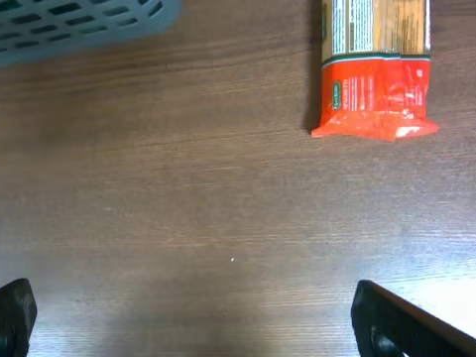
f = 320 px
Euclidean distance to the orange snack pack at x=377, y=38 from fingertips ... 0.279m
